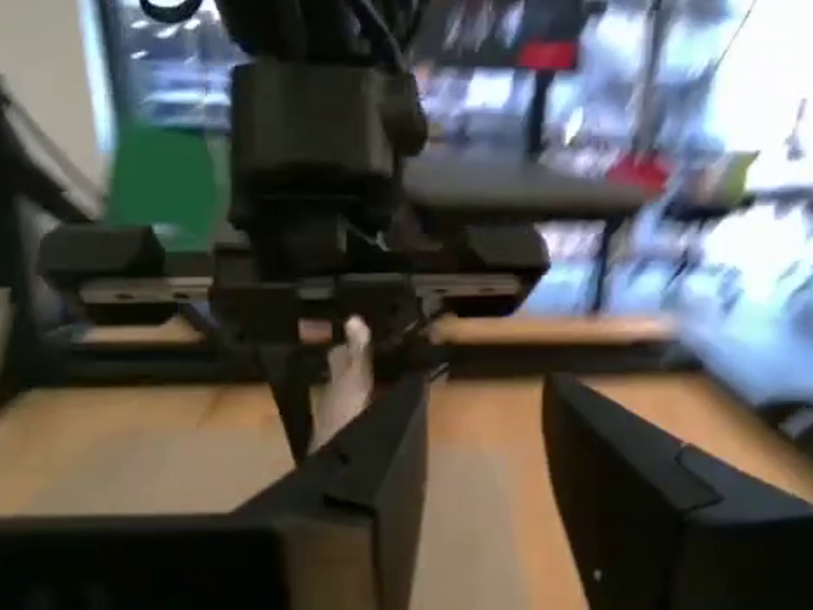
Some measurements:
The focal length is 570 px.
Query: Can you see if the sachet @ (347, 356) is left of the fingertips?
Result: yes
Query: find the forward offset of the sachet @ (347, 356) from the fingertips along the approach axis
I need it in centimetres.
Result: 9.1
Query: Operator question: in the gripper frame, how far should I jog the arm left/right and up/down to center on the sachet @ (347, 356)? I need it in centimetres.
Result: 4.5 left / 3.8 down
